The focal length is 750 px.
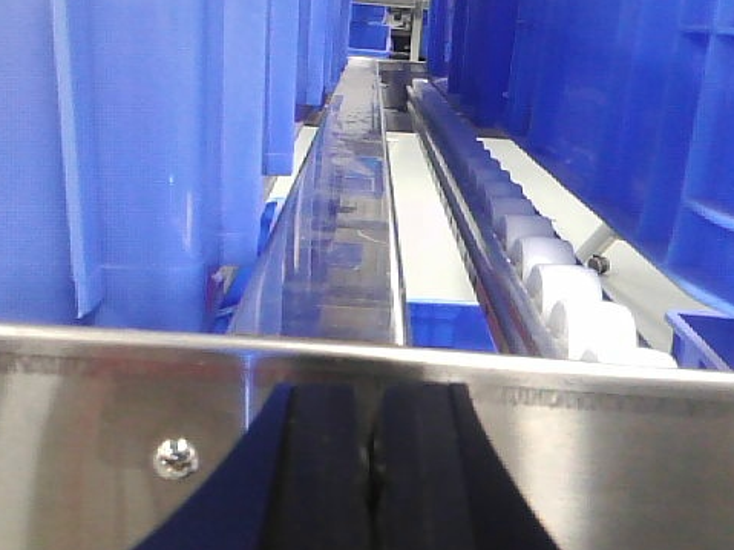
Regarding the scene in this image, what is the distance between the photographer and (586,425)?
0.145 m

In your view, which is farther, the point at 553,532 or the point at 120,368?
the point at 553,532

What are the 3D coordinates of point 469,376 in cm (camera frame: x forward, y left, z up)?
(14.7, -2.0, -1.9)

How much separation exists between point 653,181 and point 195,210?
0.535 ft

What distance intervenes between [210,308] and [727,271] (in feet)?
0.515

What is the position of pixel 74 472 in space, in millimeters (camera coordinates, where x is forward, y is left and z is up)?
(149, 56, -38)

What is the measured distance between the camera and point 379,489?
0.282ft

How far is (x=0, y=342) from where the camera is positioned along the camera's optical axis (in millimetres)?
155

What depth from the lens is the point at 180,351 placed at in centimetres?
14.1

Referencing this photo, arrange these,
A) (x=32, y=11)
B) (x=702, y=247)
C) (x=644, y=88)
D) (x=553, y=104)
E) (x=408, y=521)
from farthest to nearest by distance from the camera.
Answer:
(x=553, y=104)
(x=644, y=88)
(x=702, y=247)
(x=32, y=11)
(x=408, y=521)

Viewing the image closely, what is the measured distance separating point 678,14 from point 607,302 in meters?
0.110

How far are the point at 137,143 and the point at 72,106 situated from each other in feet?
0.071

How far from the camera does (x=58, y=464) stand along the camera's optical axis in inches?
5.81

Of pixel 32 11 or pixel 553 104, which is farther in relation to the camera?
pixel 553 104

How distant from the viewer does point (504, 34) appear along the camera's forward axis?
0.497 metres

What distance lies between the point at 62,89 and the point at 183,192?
0.150ft

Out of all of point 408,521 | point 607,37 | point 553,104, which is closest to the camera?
point 408,521

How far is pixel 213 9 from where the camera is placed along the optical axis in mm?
196

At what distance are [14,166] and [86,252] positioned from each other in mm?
26

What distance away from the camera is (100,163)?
0.608 ft

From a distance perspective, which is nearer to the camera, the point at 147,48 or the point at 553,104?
the point at 147,48

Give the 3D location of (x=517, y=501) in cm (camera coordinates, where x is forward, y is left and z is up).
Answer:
(8.3, -1.6, -2.4)

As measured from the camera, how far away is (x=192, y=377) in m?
0.146
